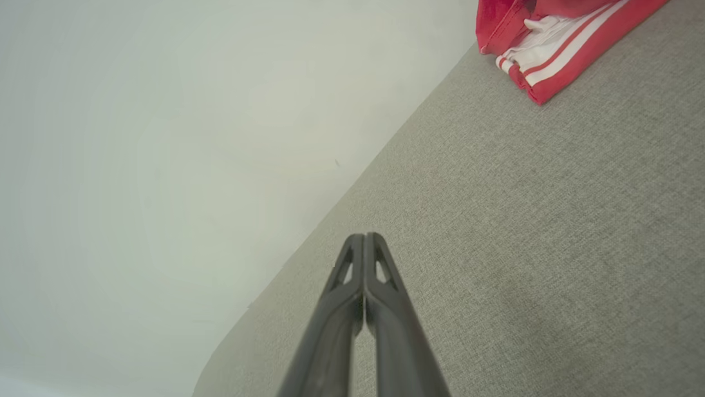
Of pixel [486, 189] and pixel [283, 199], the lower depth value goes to pixel [486, 189].
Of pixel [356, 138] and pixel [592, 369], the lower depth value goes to pixel [592, 369].
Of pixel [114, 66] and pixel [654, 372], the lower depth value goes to pixel [654, 372].
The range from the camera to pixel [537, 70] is 23.4 cm.
